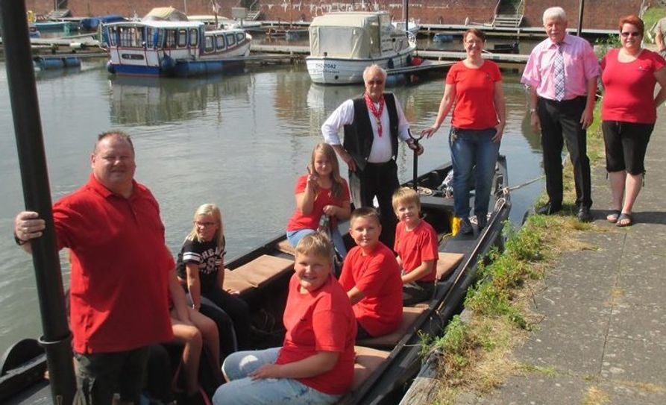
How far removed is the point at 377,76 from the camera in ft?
18.4

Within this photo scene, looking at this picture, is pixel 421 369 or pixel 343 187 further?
pixel 343 187

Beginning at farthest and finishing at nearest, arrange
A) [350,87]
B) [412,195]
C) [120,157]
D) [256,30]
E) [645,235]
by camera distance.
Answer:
[256,30] → [350,87] → [645,235] → [412,195] → [120,157]

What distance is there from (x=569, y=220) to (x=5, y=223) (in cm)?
836

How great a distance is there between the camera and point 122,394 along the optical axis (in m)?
3.30

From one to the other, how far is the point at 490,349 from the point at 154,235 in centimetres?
214

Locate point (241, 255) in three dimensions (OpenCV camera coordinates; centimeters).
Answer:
(-81, 47, 579)

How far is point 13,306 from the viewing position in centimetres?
756

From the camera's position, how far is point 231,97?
25453 millimetres

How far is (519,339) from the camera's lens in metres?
4.12

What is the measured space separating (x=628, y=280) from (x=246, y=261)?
10.2ft

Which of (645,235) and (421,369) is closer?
(421,369)

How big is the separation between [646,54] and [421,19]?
44747 mm

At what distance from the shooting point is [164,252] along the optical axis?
127 inches

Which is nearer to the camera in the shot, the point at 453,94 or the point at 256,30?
the point at 453,94

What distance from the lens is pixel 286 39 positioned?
46281 millimetres

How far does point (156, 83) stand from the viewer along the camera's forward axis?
29.1 m

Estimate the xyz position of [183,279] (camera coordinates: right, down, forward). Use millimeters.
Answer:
(-1040, 535, 4582)

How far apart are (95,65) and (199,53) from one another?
617 cm

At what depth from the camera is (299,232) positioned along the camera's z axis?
18.0 ft

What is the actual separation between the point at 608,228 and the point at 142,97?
72.3 ft

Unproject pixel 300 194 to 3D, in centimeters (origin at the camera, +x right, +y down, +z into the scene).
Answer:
(-27, -7, 546)

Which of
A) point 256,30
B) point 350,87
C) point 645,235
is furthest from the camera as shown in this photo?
point 256,30
